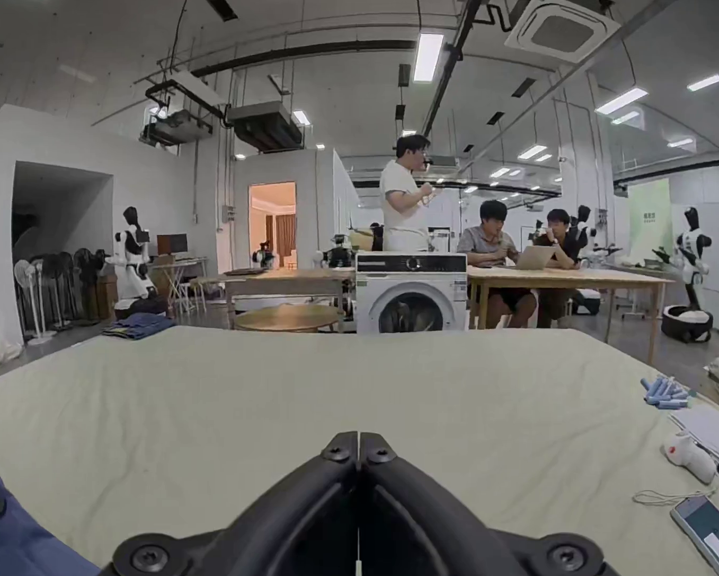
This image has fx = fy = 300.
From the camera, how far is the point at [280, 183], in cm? 640
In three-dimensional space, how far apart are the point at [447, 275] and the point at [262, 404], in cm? 121
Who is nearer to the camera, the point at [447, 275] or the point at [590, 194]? point at [447, 275]
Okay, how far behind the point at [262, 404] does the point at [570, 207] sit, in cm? 501
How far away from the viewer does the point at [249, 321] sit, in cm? 192
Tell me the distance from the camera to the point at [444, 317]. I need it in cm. 158
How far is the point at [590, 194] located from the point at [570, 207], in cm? 58
